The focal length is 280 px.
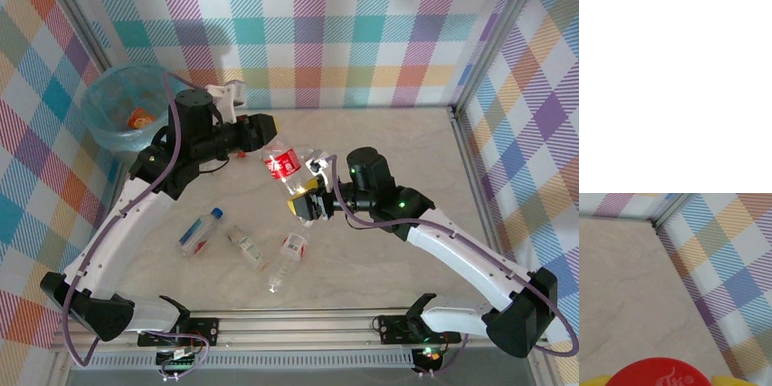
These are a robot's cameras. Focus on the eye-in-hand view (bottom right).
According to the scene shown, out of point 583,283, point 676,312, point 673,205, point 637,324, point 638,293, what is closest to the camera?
point 583,283

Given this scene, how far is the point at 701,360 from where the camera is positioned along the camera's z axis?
71.4 centimetres

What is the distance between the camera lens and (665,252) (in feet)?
2.814

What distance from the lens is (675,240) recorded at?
92.5 cm

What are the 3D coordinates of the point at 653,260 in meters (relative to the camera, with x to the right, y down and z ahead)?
(-0.065, -0.084, 0.796)

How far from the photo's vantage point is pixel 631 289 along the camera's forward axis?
67.8 centimetres

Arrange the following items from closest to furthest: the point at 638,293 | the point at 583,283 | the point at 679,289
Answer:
the point at 583,283 < the point at 638,293 < the point at 679,289

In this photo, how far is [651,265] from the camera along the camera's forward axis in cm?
78.2

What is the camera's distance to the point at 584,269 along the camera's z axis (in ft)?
2.013

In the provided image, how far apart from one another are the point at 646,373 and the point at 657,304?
635 millimetres

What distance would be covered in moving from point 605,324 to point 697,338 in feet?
0.896

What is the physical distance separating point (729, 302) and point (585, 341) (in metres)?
0.456

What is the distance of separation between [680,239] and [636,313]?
362 mm

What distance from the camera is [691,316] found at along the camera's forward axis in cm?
78.0

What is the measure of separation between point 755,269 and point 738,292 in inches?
3.27

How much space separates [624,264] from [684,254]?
26.4 centimetres

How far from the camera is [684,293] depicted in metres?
0.815

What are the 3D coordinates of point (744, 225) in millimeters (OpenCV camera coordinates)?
(190, -177, 776)

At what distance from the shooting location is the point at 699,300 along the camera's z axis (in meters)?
0.897

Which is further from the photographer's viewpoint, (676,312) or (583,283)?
(676,312)

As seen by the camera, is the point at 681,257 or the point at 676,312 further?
the point at 681,257

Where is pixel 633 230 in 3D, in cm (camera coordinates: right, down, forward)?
(-12.2, -17.1, 80.7)

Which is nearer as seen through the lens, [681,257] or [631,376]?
[631,376]
